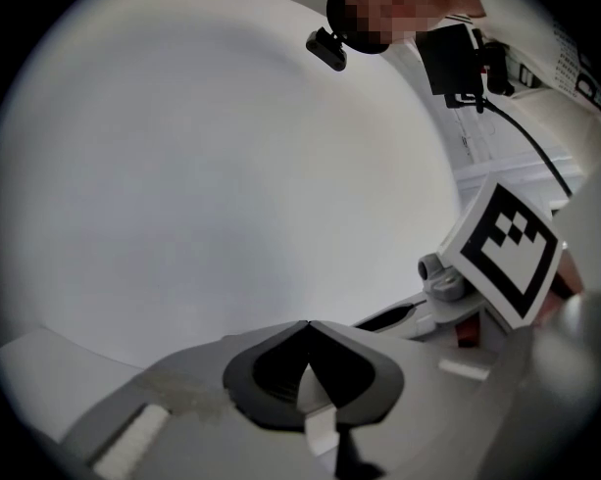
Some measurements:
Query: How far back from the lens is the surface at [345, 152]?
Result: About 300 millimeters.
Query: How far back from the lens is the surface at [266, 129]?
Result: About 225 millimeters.
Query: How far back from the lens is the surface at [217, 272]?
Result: About 181 millimeters.
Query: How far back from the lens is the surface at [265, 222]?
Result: About 216 millimeters.
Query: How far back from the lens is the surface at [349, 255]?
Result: About 287 millimeters.
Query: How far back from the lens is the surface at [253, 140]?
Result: About 214 millimeters.
